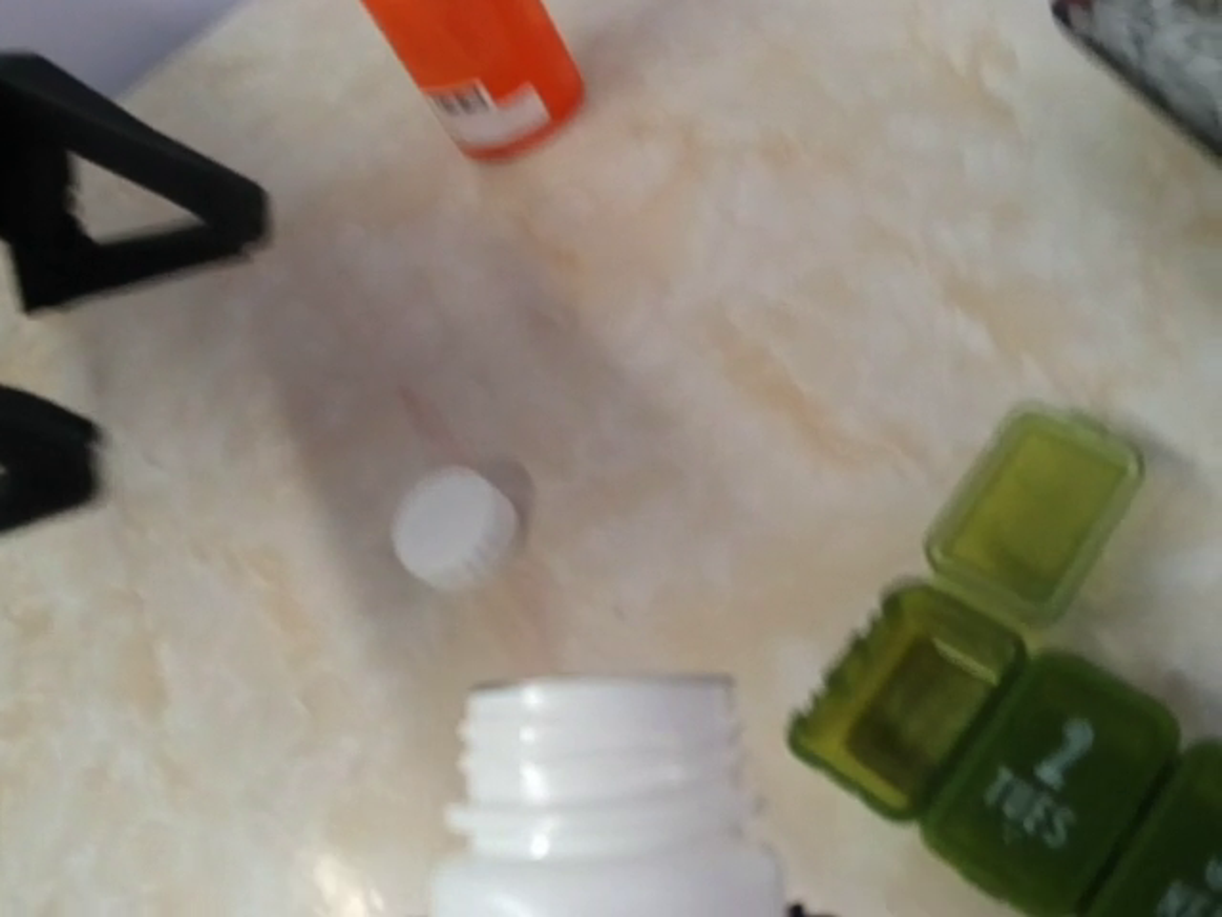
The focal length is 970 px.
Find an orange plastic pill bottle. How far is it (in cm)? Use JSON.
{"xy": [493, 67], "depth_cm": 30.8}
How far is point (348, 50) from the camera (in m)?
0.45
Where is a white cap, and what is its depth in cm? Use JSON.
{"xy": [455, 524], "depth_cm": 23.8}
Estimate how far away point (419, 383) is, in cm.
28.9
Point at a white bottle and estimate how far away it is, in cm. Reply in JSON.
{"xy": [608, 807], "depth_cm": 7.4}
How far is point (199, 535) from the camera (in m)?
0.29
